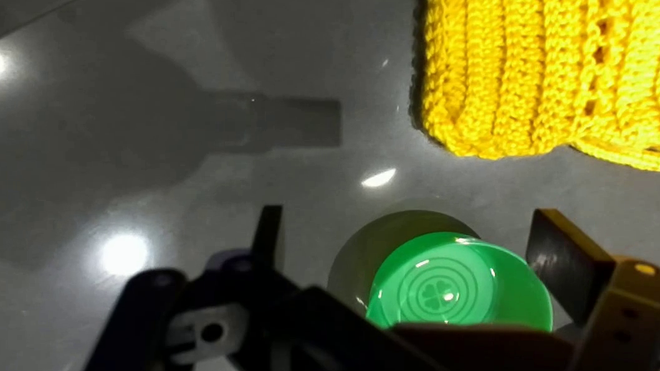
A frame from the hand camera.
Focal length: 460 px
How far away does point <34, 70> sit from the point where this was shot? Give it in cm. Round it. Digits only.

27

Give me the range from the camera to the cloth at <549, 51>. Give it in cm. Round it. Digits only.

27

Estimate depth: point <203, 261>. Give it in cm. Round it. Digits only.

32

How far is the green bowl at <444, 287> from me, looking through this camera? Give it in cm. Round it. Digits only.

33

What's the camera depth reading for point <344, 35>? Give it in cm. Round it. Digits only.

28

